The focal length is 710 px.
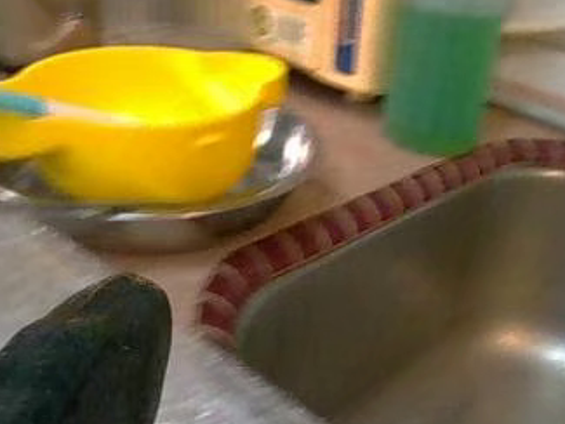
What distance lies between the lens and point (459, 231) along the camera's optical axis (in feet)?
1.37

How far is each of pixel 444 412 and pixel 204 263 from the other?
21.9cm

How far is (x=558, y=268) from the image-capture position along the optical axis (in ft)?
1.48

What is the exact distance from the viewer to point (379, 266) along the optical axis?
36.9 centimetres

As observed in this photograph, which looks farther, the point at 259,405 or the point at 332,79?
the point at 332,79

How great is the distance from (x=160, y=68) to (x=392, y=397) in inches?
9.11

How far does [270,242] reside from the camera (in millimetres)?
315

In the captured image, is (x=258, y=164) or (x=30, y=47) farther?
(x=30, y=47)

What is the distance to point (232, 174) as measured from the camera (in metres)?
0.30

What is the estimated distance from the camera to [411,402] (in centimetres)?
42.6

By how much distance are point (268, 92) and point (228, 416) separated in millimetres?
177

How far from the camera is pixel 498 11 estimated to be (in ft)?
1.25

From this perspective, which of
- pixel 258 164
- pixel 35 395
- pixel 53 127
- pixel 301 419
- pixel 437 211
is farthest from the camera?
pixel 437 211

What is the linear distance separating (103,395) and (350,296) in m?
0.29

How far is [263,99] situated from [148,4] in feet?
0.57

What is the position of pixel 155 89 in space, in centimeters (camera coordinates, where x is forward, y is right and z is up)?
(36.0, -6.3, 6.0)

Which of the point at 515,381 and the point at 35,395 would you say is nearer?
the point at 35,395

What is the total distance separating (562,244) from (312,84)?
203 millimetres

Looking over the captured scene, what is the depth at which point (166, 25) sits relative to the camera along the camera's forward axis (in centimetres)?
45.6

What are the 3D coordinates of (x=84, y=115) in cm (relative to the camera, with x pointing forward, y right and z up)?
(27.8, -7.6, 3.6)

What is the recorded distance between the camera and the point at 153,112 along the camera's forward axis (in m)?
0.36

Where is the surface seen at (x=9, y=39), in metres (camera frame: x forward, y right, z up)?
(0.469, -0.174, 0.109)

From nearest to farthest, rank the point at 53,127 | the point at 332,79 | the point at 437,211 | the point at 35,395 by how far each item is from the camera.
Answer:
the point at 35,395 → the point at 53,127 → the point at 437,211 → the point at 332,79
